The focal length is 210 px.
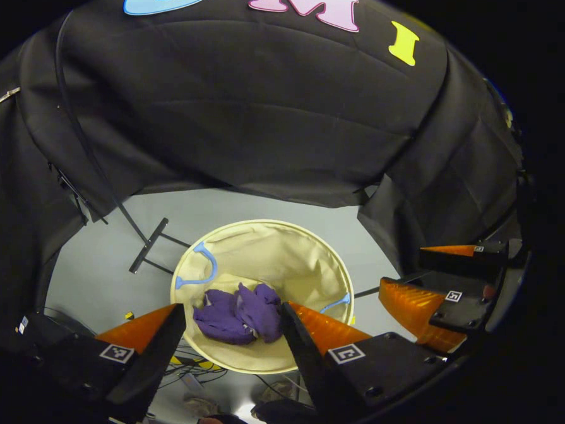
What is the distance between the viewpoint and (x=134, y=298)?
580 millimetres

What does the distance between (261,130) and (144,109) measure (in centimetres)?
41.7

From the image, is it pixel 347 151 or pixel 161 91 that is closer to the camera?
pixel 161 91

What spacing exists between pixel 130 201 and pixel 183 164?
0.44 metres

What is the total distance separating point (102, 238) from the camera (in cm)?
66.9

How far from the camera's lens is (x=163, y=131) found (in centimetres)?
56.3

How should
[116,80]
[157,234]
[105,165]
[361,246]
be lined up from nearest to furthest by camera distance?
1. [116,80]
2. [105,165]
3. [157,234]
4. [361,246]

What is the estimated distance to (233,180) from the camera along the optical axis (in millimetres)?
933

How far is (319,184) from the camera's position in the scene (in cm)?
110.1

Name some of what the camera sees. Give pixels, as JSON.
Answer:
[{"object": "laundry hamper", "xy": [310, 247]}]

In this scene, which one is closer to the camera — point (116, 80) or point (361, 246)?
point (116, 80)

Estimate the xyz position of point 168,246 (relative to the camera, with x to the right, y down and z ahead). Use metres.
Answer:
(-0.505, 0.182, 0.787)

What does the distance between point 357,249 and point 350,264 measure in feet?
0.43

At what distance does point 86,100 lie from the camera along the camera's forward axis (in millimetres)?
320

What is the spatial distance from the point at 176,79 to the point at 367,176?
42.76 inches

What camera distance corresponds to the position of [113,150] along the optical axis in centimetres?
54.9

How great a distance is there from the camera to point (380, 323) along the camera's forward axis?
3.305ft

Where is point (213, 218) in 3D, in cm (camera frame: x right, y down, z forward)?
(-33.9, 3.6, 95.8)
